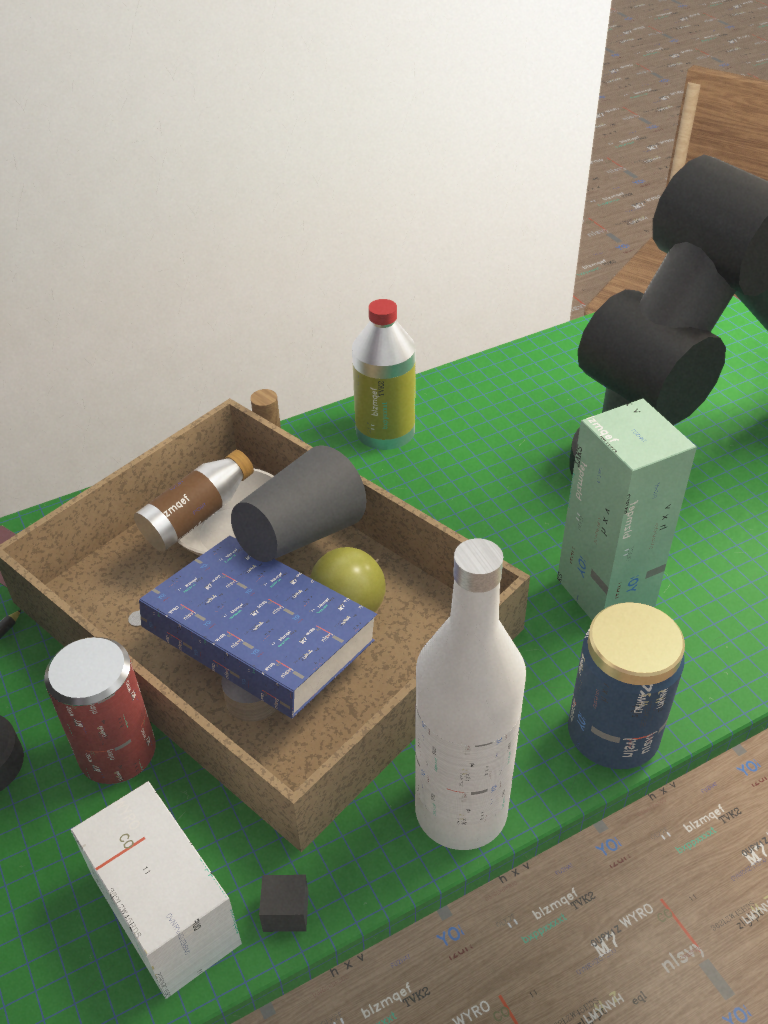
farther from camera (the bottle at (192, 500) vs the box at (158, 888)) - the bottle
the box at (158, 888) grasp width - 0.067 metres
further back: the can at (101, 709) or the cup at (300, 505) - the cup
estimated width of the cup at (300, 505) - 0.072 metres
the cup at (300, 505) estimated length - 0.129 metres
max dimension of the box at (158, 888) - 0.137 metres
